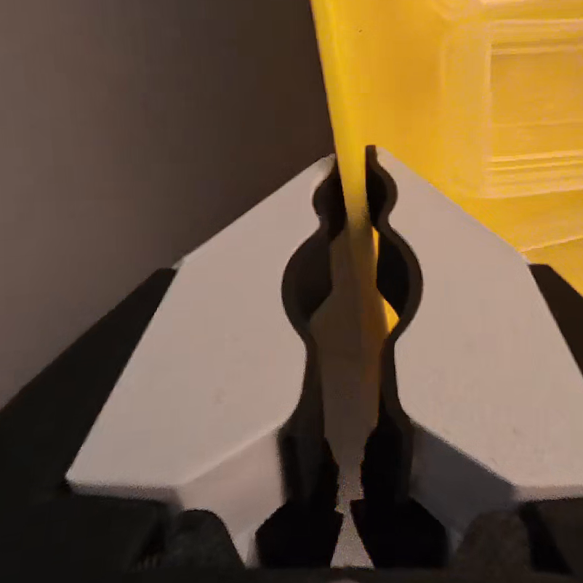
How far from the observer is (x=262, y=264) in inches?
3.85

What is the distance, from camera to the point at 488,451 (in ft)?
0.22

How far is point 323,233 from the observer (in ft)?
0.35

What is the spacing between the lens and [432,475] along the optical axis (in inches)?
2.85

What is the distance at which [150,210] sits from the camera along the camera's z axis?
0.724 feet

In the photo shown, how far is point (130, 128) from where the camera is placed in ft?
0.69

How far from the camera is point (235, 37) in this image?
0.20 m

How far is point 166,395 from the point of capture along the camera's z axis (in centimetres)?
8.0
